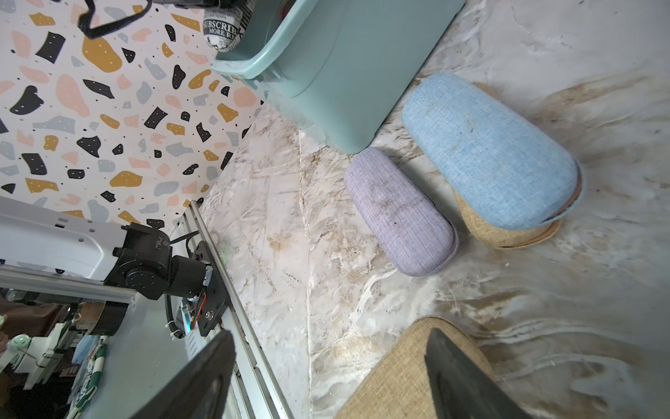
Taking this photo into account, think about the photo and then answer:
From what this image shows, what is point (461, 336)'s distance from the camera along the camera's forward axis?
0.537ft

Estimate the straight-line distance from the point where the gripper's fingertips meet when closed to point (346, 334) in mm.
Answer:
164

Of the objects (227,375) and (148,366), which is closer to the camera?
(227,375)

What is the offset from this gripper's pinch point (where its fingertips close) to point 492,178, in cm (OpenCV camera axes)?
(10.8, -6.9, 6.2)

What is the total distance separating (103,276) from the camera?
32.7 centimetres

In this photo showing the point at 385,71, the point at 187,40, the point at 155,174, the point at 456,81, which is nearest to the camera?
the point at 456,81

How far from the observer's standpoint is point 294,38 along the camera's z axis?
0.673 ft

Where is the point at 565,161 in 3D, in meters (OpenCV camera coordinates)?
(0.136, -0.025, 0.136)

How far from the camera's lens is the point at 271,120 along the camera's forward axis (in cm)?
56.2

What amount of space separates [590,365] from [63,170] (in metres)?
0.845

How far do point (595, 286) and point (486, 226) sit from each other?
0.227 ft

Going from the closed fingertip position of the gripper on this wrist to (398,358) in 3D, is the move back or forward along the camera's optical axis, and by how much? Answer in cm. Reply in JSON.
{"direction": "forward", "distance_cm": 8.2}

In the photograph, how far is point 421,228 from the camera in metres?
0.203

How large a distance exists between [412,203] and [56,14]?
2.322ft

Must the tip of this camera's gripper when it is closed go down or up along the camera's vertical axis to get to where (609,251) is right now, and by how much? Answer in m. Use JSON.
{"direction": "up", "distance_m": 0.024}

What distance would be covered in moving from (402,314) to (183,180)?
2.175 ft

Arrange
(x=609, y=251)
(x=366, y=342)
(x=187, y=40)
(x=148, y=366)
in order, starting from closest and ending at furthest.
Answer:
(x=609, y=251)
(x=366, y=342)
(x=148, y=366)
(x=187, y=40)

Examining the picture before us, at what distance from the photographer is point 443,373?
0.082 meters

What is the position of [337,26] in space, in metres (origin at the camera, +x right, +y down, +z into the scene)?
(0.007, -0.162, 0.225)

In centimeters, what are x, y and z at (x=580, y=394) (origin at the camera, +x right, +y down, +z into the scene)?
(15.0, 10.4, 14.0)

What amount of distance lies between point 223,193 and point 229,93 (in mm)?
273

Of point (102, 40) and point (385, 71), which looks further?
point (102, 40)

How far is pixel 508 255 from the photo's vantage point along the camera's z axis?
0.612ft

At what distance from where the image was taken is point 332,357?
0.242 meters

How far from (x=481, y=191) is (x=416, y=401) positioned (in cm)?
13.9

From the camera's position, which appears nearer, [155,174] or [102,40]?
[102,40]

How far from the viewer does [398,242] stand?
21.1cm
